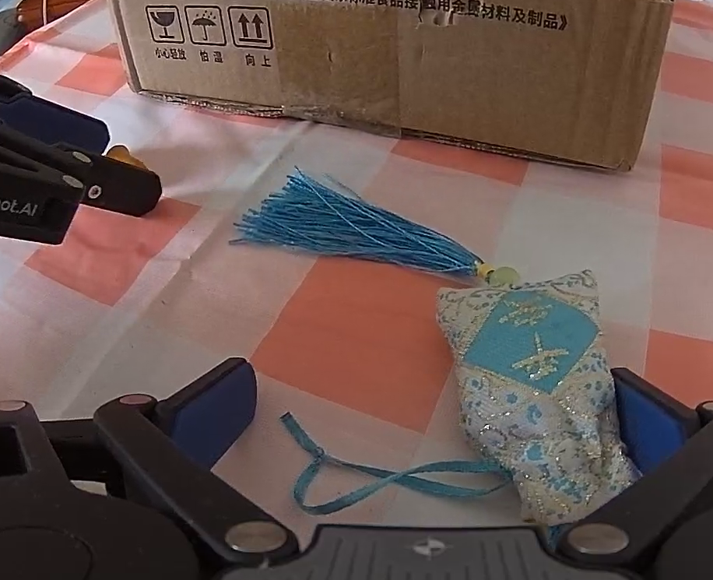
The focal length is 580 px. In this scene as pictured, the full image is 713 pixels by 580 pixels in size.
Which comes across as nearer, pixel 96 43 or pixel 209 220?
pixel 209 220

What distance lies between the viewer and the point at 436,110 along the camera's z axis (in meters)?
0.22

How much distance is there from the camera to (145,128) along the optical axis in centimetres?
25.6

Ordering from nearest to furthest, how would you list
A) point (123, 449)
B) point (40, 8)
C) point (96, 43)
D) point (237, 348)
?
point (123, 449) → point (237, 348) → point (96, 43) → point (40, 8)

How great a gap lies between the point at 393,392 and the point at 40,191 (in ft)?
0.36

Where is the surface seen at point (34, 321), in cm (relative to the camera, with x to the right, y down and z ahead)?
(-11.2, 1.3, 18.0)

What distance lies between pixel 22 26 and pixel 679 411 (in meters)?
0.78

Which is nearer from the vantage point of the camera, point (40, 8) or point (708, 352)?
point (708, 352)

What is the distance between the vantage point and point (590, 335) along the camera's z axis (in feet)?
0.44

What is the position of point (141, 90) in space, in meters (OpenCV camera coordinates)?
(-0.113, -0.099, 0.272)

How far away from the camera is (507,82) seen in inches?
7.70

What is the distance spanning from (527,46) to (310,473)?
0.15m

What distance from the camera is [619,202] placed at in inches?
7.97

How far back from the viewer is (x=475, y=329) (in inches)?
5.70

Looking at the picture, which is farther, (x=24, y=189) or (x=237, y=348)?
(x=237, y=348)

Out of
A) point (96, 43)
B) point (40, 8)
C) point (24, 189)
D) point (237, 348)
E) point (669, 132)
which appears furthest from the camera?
point (40, 8)

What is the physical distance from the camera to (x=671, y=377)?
0.15 m

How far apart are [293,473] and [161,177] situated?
141mm

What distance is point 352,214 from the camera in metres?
0.20

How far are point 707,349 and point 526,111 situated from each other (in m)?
0.11

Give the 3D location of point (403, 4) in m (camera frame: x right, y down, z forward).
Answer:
(0.015, -0.101, 0.189)

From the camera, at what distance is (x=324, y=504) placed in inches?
5.40

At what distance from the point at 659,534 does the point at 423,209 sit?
0.529ft
